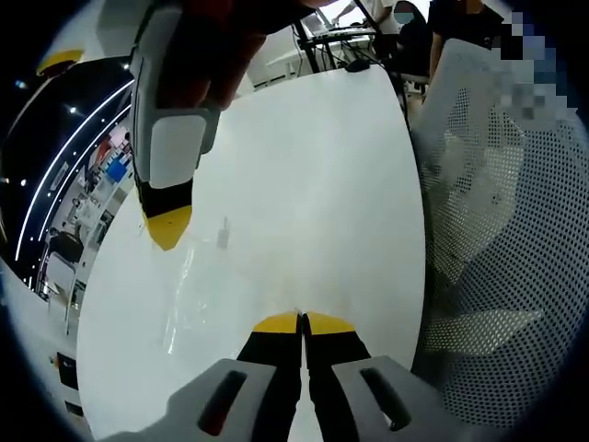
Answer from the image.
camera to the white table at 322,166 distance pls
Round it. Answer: 0.27 metres
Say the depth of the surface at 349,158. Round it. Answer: 0.26 metres
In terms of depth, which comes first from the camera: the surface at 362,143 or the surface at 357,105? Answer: the surface at 362,143
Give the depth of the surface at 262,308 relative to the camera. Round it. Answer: 0.19 metres
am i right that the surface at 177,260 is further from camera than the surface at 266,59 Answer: no
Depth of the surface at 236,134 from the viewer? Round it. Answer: 0.48 metres
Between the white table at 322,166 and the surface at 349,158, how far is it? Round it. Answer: 0.04 metres
